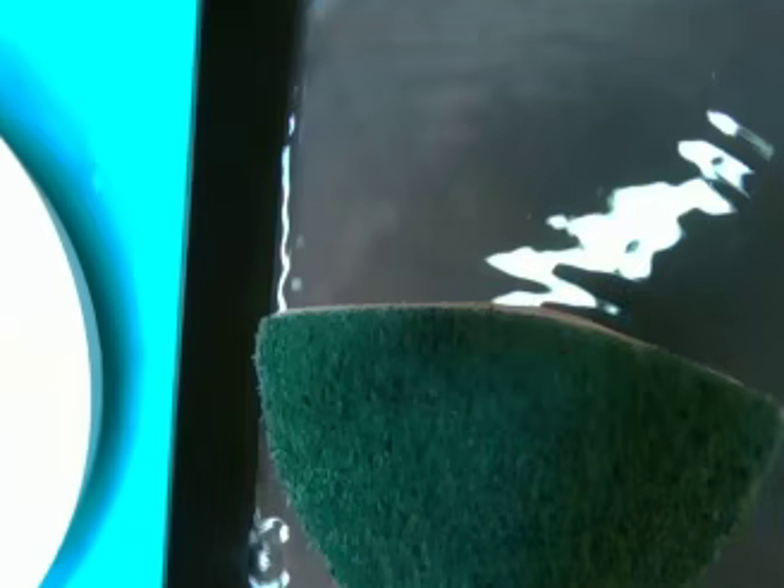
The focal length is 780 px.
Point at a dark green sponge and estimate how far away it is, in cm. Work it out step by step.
Location: (522, 462)
Opposite edges: (332, 570), (669, 356)
Size in pixels = √((669 - 332)² + (570 - 356)²) = 399 px
Actual size ≈ 4.1 cm
Distance = focal length × actual size / size in pixels = 780 × 4.1 / 399 = 8.0 cm
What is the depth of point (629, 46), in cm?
19.7
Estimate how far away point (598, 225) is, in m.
0.201
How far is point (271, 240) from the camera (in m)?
0.209
